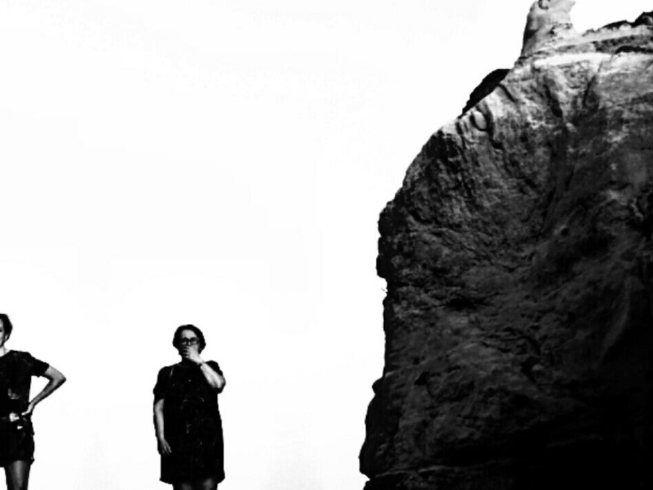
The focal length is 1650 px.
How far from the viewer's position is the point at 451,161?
20957mm

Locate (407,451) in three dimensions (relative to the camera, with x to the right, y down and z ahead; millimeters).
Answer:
(932, 2391, 19187)

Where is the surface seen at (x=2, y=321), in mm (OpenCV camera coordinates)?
(-2361, 552, 11878)

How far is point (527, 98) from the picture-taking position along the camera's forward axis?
69.2ft

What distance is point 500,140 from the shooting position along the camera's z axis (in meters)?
21.0

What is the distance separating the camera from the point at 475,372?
18.9 meters

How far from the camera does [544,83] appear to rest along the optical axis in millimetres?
21134

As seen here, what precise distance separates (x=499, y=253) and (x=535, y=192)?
3.06ft

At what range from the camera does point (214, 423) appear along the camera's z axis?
12.7 metres

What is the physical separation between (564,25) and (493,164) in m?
3.22

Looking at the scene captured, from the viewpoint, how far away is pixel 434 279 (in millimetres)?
20434

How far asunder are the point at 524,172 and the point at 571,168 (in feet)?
3.16

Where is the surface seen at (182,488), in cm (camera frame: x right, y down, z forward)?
(-113, 192, 1290)

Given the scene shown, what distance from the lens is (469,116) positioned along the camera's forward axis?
21.2 meters

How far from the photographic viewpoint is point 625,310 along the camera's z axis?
1771cm

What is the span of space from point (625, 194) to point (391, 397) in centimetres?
374
